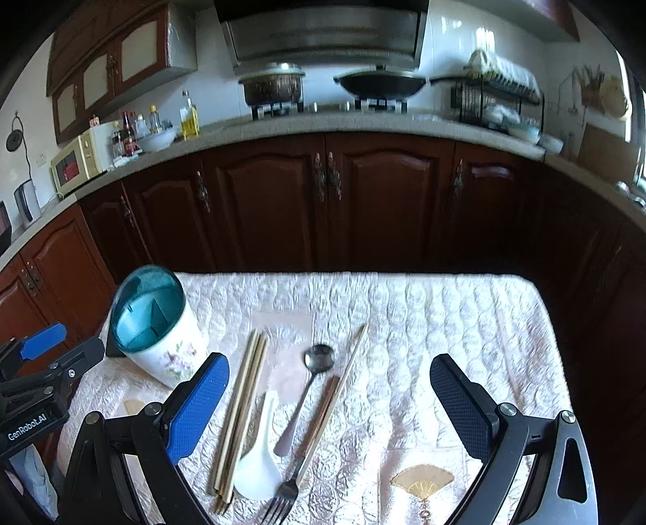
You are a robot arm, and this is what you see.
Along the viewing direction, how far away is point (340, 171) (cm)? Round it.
73 cm
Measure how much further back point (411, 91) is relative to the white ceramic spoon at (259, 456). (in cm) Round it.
44 cm
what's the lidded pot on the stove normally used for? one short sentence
It's normally used for cooking food such as soups and stews.
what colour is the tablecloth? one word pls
White
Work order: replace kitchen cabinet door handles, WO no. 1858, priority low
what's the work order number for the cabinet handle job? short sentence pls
The work order number is 1858.
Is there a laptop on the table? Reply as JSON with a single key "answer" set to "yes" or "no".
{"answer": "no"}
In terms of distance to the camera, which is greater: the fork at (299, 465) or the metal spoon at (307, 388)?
the metal spoon
